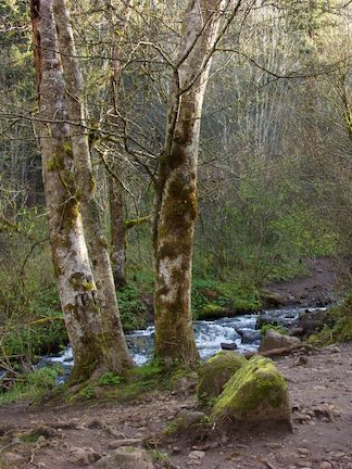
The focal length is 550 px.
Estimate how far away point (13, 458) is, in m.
4.195
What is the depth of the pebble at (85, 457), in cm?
432.6
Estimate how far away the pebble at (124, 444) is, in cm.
505.9
